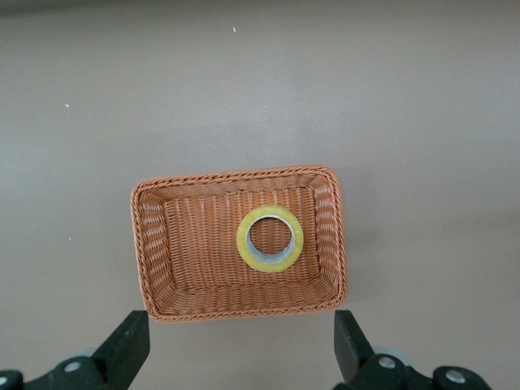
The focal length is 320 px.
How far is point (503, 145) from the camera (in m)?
0.560
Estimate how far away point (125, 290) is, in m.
0.586
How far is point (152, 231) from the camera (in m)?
0.541
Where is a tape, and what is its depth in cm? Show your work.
Location: (258, 260)
Edges: (236, 238), (303, 238)
Span in the image = 303 − 236 = 67 px
Real span ≈ 10.9 cm
Depth = focal length × real span ÷ span in the image = 320 × 10.9 ÷ 67 = 52.1 cm
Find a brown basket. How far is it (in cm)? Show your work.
Location: (196, 278)
Edges: (137, 252), (342, 236)
Span in the image = √((342 − 137)² + (252 − 236)²) = 206 px
Real span ≈ 33.8 cm
Depth = focal length × real span ÷ span in the image = 320 × 33.8 ÷ 206 = 52.5 cm
